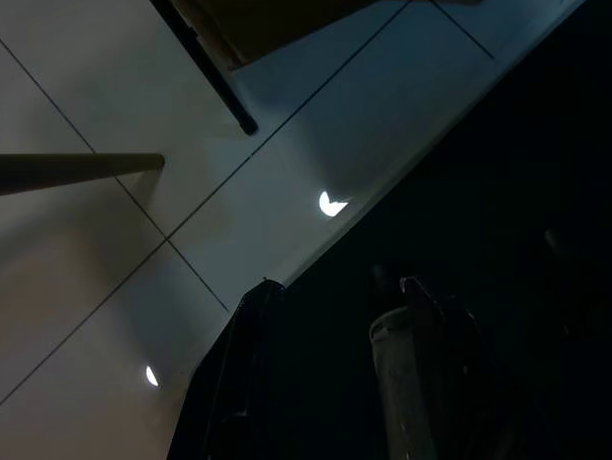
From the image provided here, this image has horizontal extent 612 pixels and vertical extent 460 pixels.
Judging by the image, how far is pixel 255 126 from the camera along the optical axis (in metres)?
0.704

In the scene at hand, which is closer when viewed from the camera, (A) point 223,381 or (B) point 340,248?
(A) point 223,381

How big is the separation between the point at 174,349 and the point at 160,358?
3.4 centimetres

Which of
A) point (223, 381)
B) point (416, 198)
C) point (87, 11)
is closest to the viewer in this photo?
point (223, 381)

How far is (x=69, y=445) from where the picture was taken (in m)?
0.775

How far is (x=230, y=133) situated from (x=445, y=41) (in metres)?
0.392

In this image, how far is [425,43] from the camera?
66.6 centimetres

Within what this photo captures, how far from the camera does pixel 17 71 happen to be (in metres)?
0.787

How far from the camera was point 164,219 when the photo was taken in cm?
73.4

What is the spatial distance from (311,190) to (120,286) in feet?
1.314

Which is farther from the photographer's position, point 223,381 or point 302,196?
point 302,196

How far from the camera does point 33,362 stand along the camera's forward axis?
2.579ft

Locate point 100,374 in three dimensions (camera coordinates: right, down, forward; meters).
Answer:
(-0.390, 0.274, 0.768)

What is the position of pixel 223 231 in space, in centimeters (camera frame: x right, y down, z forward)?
(-14.7, 0.3, 72.3)

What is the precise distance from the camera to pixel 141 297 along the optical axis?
0.753 m

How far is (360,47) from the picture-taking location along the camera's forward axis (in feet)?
2.242

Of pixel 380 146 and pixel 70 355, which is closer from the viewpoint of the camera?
pixel 380 146

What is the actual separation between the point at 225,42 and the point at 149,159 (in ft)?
1.634

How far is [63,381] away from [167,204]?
0.405m

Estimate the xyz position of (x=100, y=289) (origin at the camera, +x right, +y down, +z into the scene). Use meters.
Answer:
(-0.387, 0.112, 0.764)

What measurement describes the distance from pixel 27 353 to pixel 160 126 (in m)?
0.514

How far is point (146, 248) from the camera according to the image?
0.746 meters

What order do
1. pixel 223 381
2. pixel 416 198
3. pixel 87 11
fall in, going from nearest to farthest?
pixel 223 381 → pixel 416 198 → pixel 87 11
